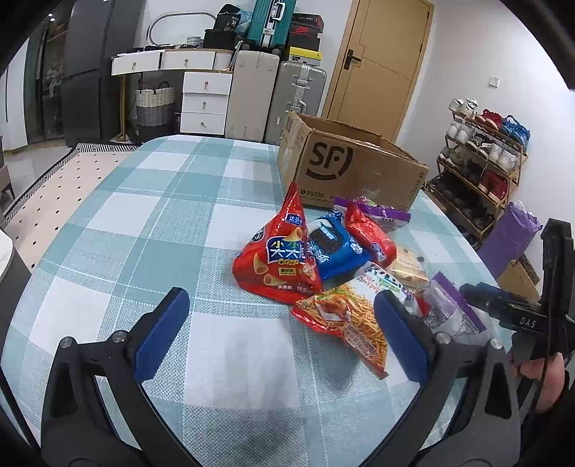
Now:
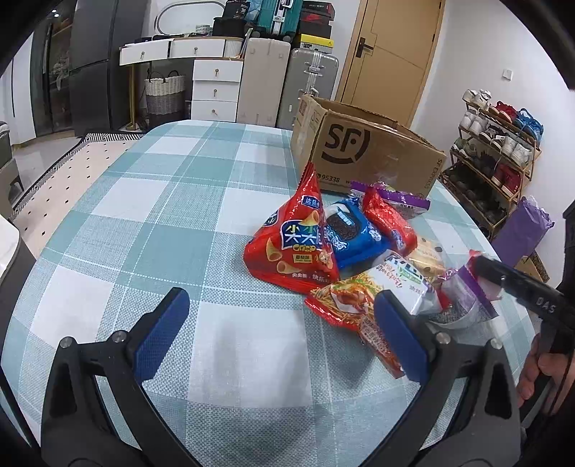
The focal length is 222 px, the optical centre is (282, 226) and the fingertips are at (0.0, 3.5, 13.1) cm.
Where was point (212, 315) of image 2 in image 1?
[204, 324]
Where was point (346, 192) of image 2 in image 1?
[330, 207]
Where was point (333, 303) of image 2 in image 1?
[317, 312]
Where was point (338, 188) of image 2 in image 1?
[322, 202]
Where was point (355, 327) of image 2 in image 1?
[339, 334]
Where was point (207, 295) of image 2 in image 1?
[199, 306]
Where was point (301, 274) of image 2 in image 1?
[286, 286]
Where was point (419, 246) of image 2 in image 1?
[401, 257]
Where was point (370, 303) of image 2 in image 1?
[352, 311]
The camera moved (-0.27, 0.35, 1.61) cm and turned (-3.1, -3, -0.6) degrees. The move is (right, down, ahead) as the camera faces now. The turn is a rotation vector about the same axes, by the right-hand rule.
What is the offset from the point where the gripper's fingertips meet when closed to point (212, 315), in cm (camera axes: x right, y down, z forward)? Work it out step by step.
Match in image 1: (204, 324)
Lens distortion: too large to triangulate
Depth ≈ 17.5 cm
Right of the camera ≈ -6.1 cm
Down from the camera ≈ 7.8 cm
From the fingertips = (right, down, depth) − fingertips = (-6.1, 7.8, 17.5) − (0.0, 3.5, 13.1) = (-6.1, 4.3, 4.4) cm
Between the fingers? no
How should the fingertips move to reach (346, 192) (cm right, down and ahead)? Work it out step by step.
Match in image 1: (330, 207)
Lens distortion: small
Corrected for the turn = (330, 207) rotated by (3.1, 3, 0.6) degrees = (343, 195)
Shift in x = 343 − 346 = -3 px, too small to triangulate
Depth ≈ 35.1 cm
Right of the camera ≈ 10.6 cm
Down from the camera ≈ -5.6 cm
From the fingertips = (right, down, depth) − fingertips = (10.6, -5.6, 35.1) − (0.0, 3.5, 13.1) = (10.6, -9.1, 22.0) cm
Between the fingers? no
